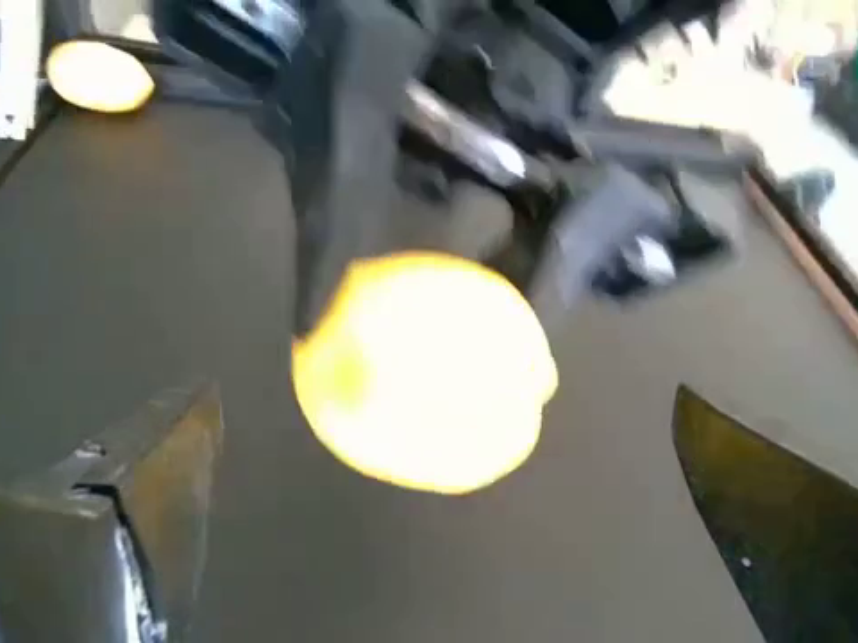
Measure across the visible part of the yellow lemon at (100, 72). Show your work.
Actual size ~ 5.9 cm
Endpoints: (100, 43), (100, 111)
Size in pixels = 111 - 43 = 68 px
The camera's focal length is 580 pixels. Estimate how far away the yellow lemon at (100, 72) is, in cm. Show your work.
Depth = focal length * actual size / size in pixels = 580 * 5.9 / 68 = 50.3 cm
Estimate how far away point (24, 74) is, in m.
0.49
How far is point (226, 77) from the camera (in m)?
0.17
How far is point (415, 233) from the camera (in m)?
0.48
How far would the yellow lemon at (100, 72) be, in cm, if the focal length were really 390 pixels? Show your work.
Depth = focal length * actual size / size in pixels = 390 * 5.9 / 68 = 33.8 cm
